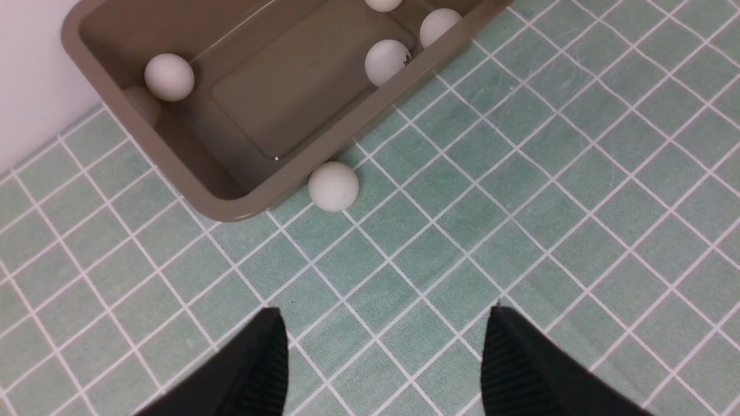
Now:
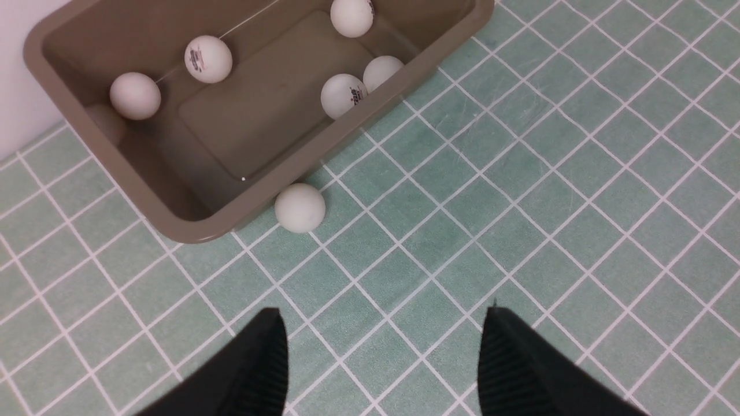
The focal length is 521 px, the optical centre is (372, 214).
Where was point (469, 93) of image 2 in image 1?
[505, 66]
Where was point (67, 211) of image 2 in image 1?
[107, 192]
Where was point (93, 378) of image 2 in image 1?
[136, 353]
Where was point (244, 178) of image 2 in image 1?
[277, 157]
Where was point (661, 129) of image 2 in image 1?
[708, 99]
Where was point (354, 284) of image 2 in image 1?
[388, 262]
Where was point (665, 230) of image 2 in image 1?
[712, 205]
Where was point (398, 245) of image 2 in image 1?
[432, 223]
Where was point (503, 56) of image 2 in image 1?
[540, 27]
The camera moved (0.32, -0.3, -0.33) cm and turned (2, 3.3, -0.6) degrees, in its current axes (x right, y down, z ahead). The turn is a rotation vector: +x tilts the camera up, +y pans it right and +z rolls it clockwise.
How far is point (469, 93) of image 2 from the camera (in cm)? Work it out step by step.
Match in image 1: (505, 66)
Lens distortion: small
With the camera's turn undone = (505, 66) rotated by (-2, -3.3, 0.6) degrees = (474, 88)
Shift in x = 474 - 469 = 5 px, too small to triangulate
Estimated depth: about 48.1 cm
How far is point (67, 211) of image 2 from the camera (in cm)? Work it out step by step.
Match in image 1: (107, 192)
Lens distortion: small
With the camera's turn undone = (107, 192) rotated by (-2, -3.3, 0.6) degrees = (68, 207)
Shift in y = 207 - 211 = -4 px, too small to triangulate
Estimated depth: about 43.1 cm
